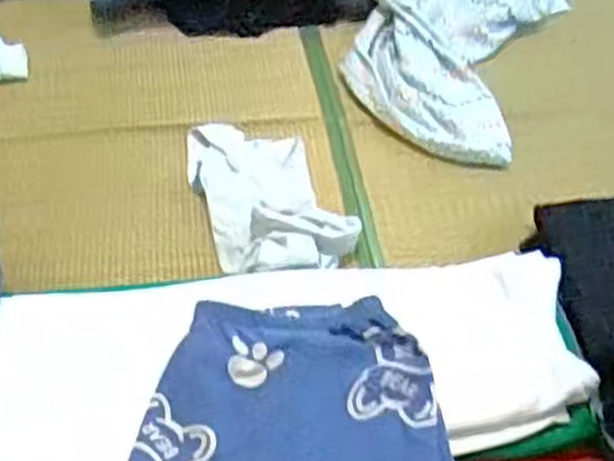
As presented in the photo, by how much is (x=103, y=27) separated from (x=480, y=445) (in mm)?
750

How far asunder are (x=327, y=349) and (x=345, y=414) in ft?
0.187

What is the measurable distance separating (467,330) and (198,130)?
0.413 m

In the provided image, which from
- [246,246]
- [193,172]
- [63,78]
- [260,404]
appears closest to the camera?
[260,404]

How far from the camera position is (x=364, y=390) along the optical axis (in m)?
0.651

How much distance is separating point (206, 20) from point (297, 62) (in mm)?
151

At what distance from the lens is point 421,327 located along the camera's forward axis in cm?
74.7

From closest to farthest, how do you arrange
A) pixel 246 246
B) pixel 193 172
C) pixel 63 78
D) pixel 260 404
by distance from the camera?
pixel 260 404 → pixel 246 246 → pixel 193 172 → pixel 63 78

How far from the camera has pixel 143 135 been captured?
95.9 cm

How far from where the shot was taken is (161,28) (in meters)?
1.116

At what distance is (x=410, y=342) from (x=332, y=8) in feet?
1.967

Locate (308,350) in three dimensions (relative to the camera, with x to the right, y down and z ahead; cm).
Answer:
(0.1, 10.0, 67.0)

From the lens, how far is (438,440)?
0.631 meters

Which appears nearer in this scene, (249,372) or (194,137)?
(249,372)

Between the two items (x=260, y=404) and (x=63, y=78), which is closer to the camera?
(x=260, y=404)

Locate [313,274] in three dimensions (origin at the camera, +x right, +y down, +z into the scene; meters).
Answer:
(0.006, 0.043, 0.792)

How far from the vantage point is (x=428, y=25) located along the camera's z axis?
107.1cm

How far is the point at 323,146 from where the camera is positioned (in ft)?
3.129

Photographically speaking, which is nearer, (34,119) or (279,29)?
(34,119)

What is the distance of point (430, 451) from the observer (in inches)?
24.46

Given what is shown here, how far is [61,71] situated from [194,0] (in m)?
0.207

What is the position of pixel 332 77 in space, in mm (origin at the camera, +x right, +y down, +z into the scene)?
(32, -193, 1041)

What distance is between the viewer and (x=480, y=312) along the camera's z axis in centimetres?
74.0
